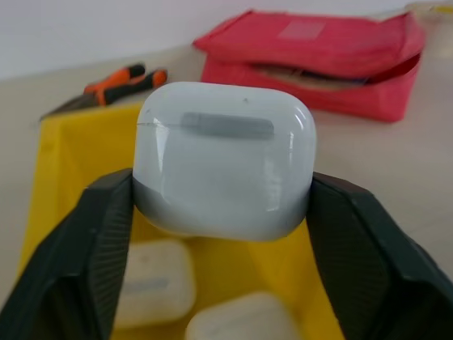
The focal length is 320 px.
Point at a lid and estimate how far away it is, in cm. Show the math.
Location: (328, 40)
Edge pixels: (194, 42), (423, 46)
Span in pixels = √((423 - 194)² + (46 - 42)²) = 229 px
Physical span ≈ 22.6 cm
Depth = focal length · physical span / span in pixels = 320 · 22.6 / 229 = 31.6 cm
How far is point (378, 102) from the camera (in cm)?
28.9
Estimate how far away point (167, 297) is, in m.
0.16
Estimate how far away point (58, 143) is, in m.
0.17
